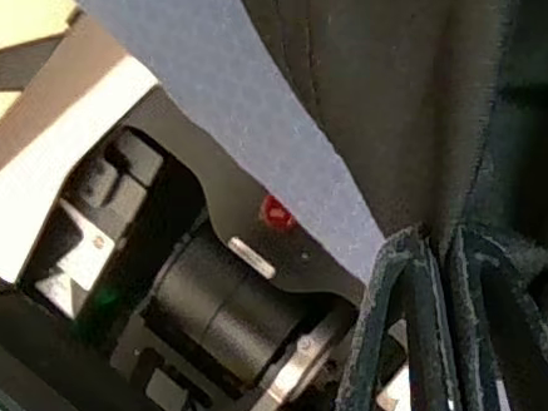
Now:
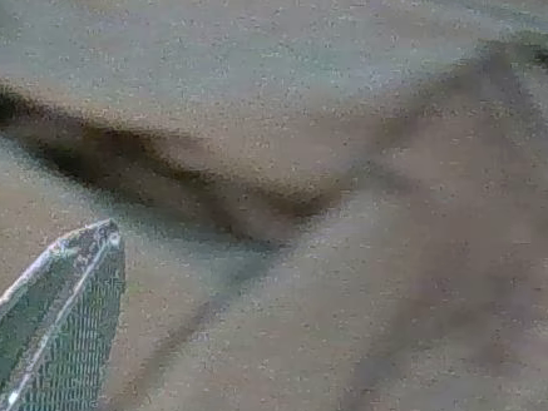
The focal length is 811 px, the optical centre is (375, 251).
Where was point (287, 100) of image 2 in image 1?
out of view
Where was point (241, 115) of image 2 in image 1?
out of view
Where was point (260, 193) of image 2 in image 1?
out of view
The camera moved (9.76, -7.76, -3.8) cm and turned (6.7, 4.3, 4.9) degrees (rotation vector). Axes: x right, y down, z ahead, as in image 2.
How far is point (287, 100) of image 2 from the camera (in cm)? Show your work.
In image 1: out of view, so can't triangulate
Depth by eye ≈ 15.8 cm
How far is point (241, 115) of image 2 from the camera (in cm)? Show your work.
In image 1: out of view, so can't triangulate
Depth by eye ≈ 16.0 cm
